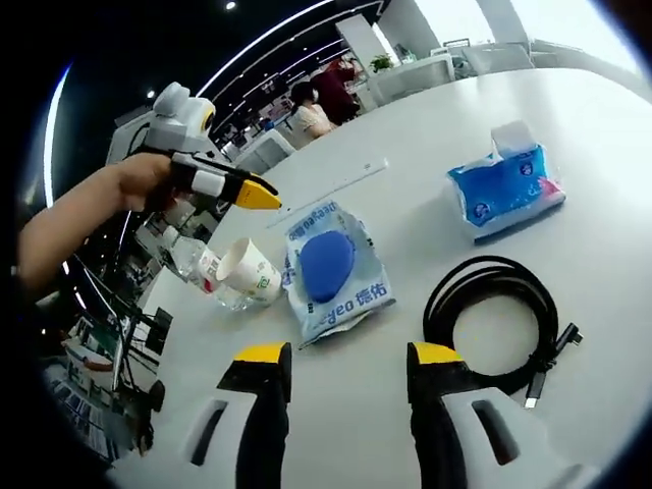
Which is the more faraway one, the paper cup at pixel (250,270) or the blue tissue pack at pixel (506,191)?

the paper cup

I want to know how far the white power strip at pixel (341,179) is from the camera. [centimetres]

45.5 cm

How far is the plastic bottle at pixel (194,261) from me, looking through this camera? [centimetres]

26.3 cm

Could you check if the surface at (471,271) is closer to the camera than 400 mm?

yep

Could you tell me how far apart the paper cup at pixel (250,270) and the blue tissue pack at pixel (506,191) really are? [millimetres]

321 mm

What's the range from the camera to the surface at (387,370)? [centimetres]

16.9 cm

